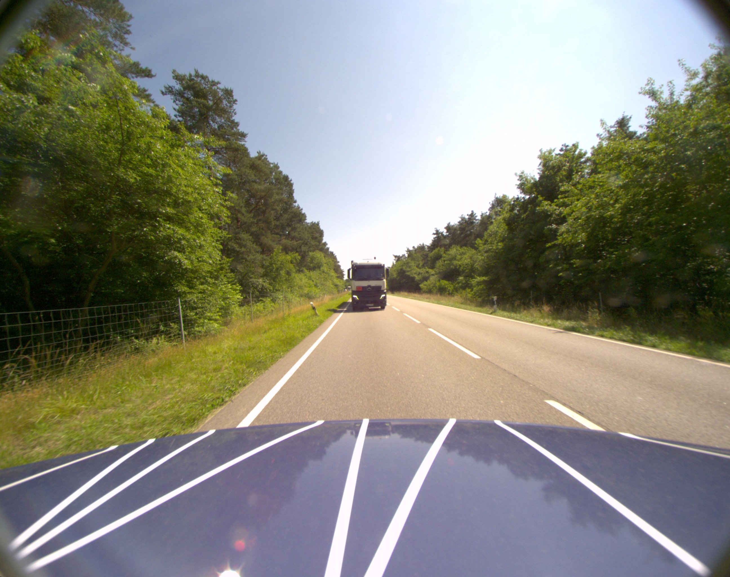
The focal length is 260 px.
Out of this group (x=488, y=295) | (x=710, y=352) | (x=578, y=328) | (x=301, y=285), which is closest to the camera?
(x=710, y=352)

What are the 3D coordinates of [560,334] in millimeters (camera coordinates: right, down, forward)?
(6213, 1392, 8233)

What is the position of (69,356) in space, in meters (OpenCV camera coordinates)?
(-9.64, 2.12, 8.32)

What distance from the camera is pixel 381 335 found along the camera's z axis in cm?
911

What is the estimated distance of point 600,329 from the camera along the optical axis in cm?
936

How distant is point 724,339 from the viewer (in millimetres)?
7167

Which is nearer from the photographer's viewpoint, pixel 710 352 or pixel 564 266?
pixel 710 352

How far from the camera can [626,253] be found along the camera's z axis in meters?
10.6

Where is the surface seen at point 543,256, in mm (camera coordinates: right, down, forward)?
(11988, -2370, 17402)

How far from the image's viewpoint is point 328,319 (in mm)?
14003

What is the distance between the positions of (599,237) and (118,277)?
20.2 metres

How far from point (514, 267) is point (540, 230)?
3.27 meters

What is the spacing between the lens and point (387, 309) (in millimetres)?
19221

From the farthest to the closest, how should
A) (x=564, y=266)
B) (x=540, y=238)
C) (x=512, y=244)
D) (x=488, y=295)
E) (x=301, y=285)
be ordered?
(x=301, y=285)
(x=488, y=295)
(x=512, y=244)
(x=540, y=238)
(x=564, y=266)

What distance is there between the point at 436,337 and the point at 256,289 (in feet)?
64.8

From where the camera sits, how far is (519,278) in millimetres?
20476

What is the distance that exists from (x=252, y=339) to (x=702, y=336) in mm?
13121

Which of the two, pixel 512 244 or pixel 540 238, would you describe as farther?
pixel 512 244

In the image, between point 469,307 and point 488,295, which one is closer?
point 469,307

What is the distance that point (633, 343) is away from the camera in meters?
6.57

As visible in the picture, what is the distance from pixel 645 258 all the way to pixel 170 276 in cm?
1974

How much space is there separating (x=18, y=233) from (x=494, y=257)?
26530mm

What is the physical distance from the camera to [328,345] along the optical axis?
7.71 m
